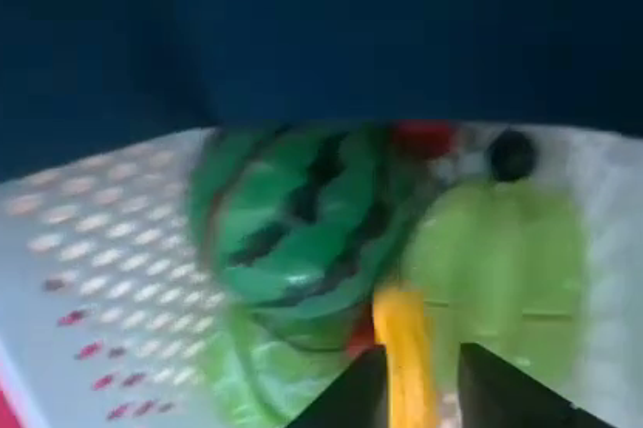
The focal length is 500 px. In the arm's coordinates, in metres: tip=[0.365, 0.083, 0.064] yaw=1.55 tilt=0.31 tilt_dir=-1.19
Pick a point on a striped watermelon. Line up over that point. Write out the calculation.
Striped watermelon: pixel (306, 206)
Spot straight below the gripper: (441, 311)
Gap right in the picture ≈ -0.035 m
Gap up in the picture ≈ 0.025 m
Picture right, in the arm's axes = (cos(yaw), sin(yaw)) = (cos(1.55), sin(1.55)) = (0.021, 1.000)
Picture up, in the arm's axes = (-sin(yaw), cos(yaw)) = (-1.000, 0.021)
Move = gap right · picture right + gap up · picture up = -0.035 · (0.021, 1.000) + 0.025 · (-1.000, 0.021) = (-0.026, -0.034) m
Goal = tip + move = (0.365, 0.083) + (-0.026, -0.034) = (0.339, 0.049) m
Distance to move = √((-0.026)² + (-0.034)²) = 0.043 m
Lined up before moving (within 0.02 m)? 0.043 ≥ 0.02, so no
